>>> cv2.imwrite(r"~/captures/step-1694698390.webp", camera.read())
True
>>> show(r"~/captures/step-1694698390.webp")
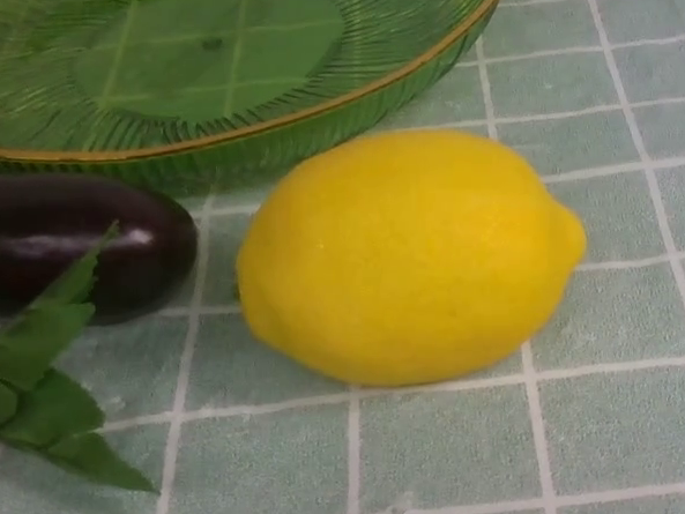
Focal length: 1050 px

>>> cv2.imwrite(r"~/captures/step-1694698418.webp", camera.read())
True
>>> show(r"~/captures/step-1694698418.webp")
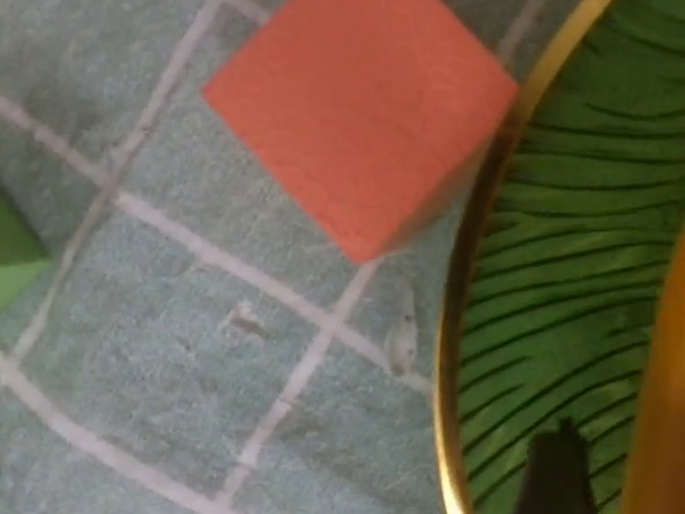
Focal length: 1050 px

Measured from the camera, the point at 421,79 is 15.5 centimeters away.
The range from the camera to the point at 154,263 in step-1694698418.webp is 20.4 centimeters.
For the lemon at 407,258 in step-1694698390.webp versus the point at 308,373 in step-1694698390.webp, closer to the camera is the lemon at 407,258 in step-1694698390.webp.
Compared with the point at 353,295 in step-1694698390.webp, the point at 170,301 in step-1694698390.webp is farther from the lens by 7.5 centimeters.
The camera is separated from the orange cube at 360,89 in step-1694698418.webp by 15.7 centimeters.
